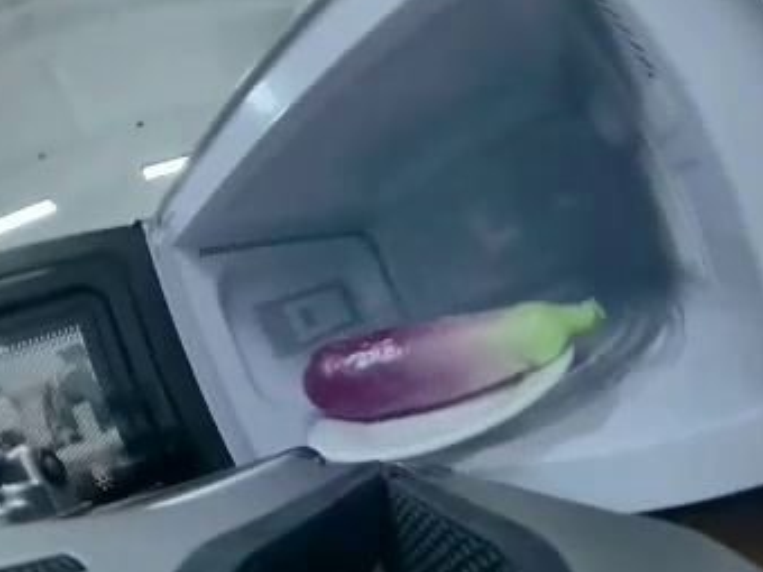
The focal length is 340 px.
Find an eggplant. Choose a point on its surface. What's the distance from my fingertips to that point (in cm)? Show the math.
Where the fingertips would meet: at (361, 452), depth ~ 10.7 cm
Eggplant: at (407, 371), depth ~ 15.3 cm
Forward = object depth - fingertip depth = 15.3 - 10.7 = 4.6 cm
Right of the fingertips ~ 1.8 cm
Down from the fingertips ~ -1.7 cm
Straight-line distance = sqrt(forward**2 + right**2 + down**2) = sqrt(4.6**2 + 1.8**2 + (-1.7)**2) = 5.2 cm
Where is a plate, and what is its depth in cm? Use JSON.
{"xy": [402, 438], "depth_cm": 14.6}
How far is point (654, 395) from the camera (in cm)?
11.7
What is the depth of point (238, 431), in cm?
21.8
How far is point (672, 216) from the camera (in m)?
0.13
